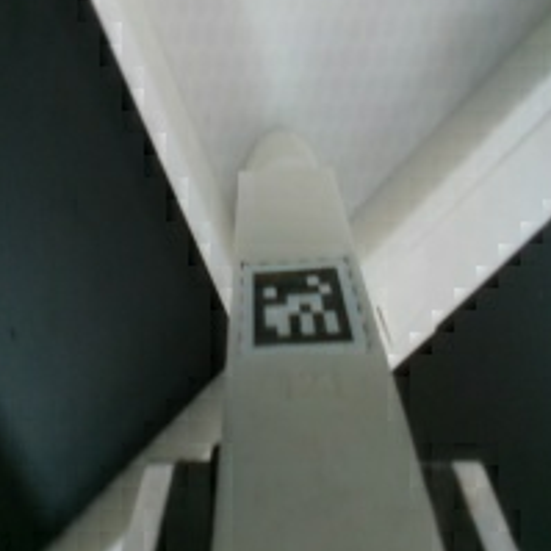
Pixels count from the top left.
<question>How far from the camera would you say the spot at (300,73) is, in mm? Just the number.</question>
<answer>162</answer>
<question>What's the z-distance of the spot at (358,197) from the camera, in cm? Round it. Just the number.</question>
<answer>17</answer>
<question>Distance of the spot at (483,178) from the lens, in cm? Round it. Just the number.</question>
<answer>15</answer>
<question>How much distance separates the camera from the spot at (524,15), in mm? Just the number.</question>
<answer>160</answer>
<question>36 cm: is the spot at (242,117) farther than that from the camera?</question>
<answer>no</answer>
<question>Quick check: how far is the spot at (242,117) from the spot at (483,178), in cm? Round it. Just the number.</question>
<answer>9</answer>
